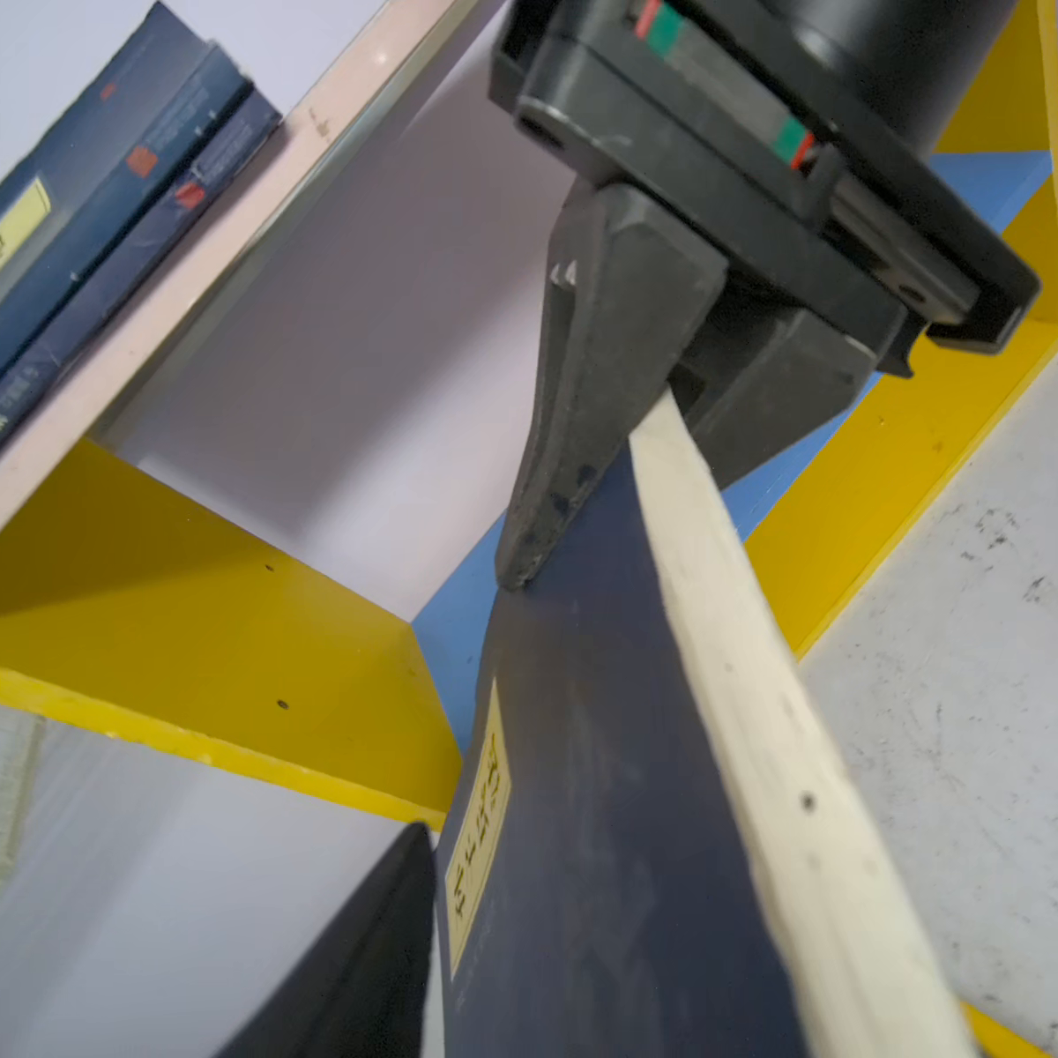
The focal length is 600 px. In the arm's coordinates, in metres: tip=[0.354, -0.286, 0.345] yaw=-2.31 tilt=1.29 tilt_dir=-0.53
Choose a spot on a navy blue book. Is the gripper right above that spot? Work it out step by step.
Navy blue book: pixel (7, 406)
Where the gripper would land: (985, 1036)
Error right in the image ≈ -0.134 m
Error up in the image ≈ 0.110 m
Image right, in the arm's axes = (cos(yaw), sin(yaw)) = (cos(-2.31), sin(-2.31)) = (-0.674, -0.739)
Image up, in the arm's axes = (-sin(yaw), cos(yaw)) = (0.739, -0.674)
Move = error right × image right + error up × image up = -0.134 × (-0.674, -0.739) + 0.110 × (0.739, -0.674) = (0.172, 0.025) m
Goal = tip + move = (0.354, -0.286) + (0.172, 0.025) = (0.526, -0.261) m
Length of the move = √(0.172² + 0.025²) = 0.174 m
Lined up (within 0.02 m)? 0.174 ≥ 0.02, so no
